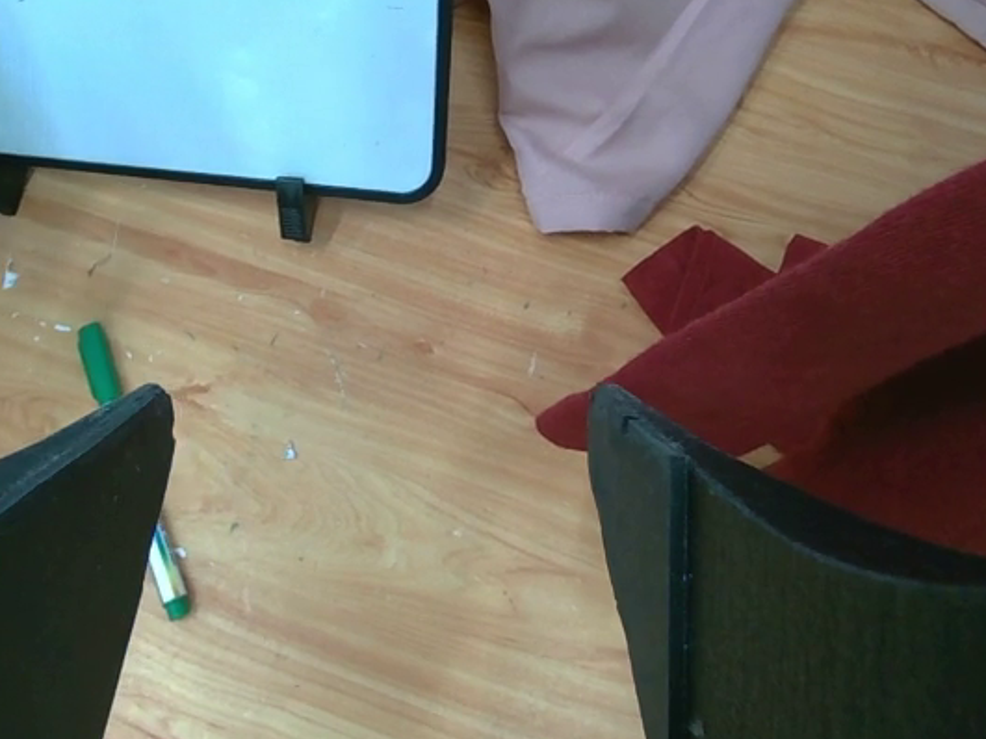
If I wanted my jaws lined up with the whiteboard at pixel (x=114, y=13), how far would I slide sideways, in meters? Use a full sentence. For the fingers to line up with the whiteboard at pixel (x=114, y=13), the hand should shift 0.123 m to the left.
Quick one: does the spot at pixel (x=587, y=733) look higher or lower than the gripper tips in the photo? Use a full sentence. The spot at pixel (x=587, y=733) is lower in the photo.
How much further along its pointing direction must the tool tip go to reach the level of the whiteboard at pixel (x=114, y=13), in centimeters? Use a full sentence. In the pointing direction, the distance still to close between the jaws and the whiteboard at pixel (x=114, y=13) is 23.3 cm.
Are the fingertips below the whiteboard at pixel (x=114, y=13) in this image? Yes.
